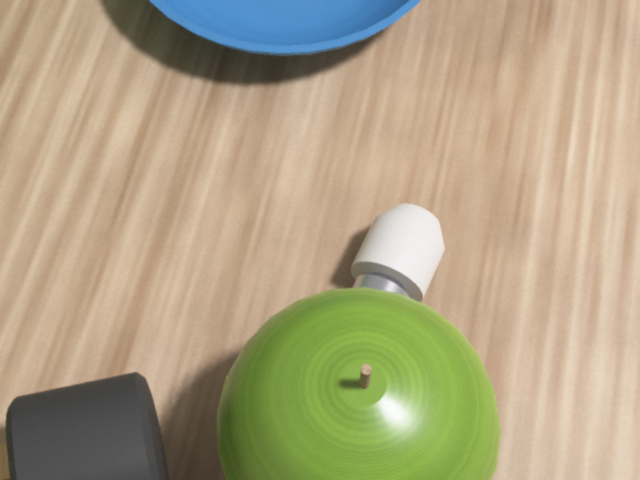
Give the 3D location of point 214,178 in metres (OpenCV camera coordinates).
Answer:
(-0.035, -0.021, 0.367)

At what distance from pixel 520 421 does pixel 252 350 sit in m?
0.096

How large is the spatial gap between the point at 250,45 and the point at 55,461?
152mm

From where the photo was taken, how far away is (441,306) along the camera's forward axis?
347mm

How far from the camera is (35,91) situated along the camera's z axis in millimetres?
381

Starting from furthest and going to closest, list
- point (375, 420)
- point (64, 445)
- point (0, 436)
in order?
point (0, 436) → point (64, 445) → point (375, 420)

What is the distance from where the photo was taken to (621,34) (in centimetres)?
39.6

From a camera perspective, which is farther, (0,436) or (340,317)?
(0,436)

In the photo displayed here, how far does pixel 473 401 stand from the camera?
271 mm

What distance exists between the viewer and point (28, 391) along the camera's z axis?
13.07 inches

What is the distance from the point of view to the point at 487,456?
27.3 centimetres

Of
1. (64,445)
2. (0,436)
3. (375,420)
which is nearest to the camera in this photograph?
(375,420)

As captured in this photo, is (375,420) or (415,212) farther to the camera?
(415,212)

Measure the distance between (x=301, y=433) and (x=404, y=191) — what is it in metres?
0.127

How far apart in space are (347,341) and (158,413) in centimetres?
8.7

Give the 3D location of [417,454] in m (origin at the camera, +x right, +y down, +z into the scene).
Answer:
(0.023, 0.051, 0.259)

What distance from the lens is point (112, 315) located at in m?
0.344

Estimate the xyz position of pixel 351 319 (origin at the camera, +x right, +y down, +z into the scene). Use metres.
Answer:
(0.008, 0.020, 0.273)

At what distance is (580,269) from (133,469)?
159 mm

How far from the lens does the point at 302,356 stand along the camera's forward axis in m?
0.268

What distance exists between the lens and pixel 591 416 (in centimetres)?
33.1

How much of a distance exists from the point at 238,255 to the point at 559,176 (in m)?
0.111
